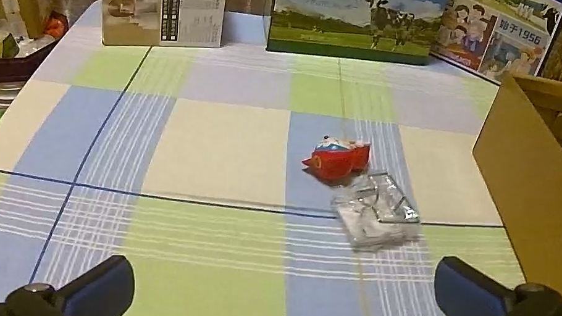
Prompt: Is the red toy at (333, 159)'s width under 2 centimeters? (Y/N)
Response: N

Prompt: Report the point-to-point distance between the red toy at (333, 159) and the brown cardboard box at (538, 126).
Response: Estimated: 22.0 centimeters.

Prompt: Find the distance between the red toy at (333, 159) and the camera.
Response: Depth: 47.1 centimeters.

